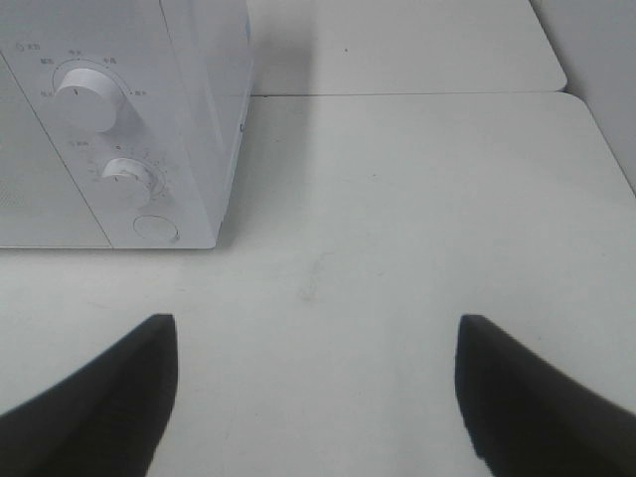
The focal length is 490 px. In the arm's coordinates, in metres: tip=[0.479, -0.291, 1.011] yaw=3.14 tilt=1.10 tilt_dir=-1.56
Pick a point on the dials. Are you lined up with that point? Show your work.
Dials: pixel (84, 94)
Spot straight below the gripper: below the image
Gap right in the image ≈ -0.135 m
Gap up in the image ≈ 0.197 m
Image right, in the arm's axes = (cos(yaw), sin(yaw)) = (cos(3.14), sin(3.14)) = (-1.000, 0.002)
Image up, in the arm's axes = (-sin(yaw), cos(yaw)) = (-0.002, -1.000)
Move = gap right × image right + gap up × image up = -0.135 × (-1.000, 0.002) + 0.197 × (-0.002, -1.000) = (0.135, -0.197) m
New position = tip + move = (0.479, -0.291) + (0.135, -0.197) = (0.614, -0.488) m
Length of the move = √(0.135² + (-0.197)²) = 0.239 m
Lined up (within 0.02 m)? 0.239 ≥ 0.02, so no
